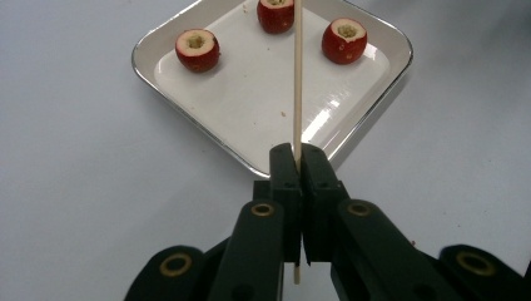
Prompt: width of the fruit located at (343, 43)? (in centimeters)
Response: Roughly 3.0 cm.

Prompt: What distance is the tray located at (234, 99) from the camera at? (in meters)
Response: Roughly 0.181 m.

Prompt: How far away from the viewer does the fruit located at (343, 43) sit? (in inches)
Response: Roughly 7.1 in.

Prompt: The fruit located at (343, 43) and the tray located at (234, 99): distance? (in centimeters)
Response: Roughly 8.2 cm.

